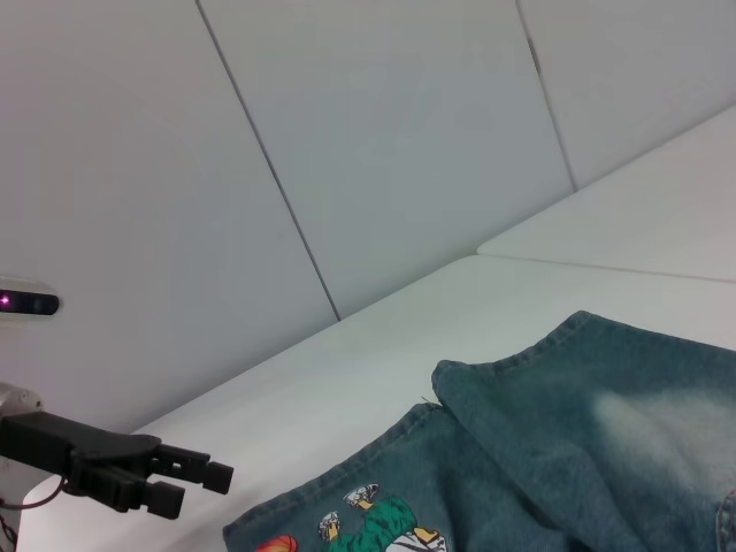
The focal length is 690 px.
Measured from the camera, the spot at pixel [323, 397] is 0.667m away.
The vector from the spot at pixel [355, 33] to the spot at pixel [304, 386] has a length of 0.427m.
From the viewpoint of this photo, the spot at pixel [304, 386] is 0.711m away.
Checking the spot at pixel [626, 474] against the spot at pixel [311, 496], the one with less depth is the spot at pixel [626, 474].
The Euclidean distance from the spot at pixel [267, 152] to the spot at pixel [626, 474] measures 0.575m.
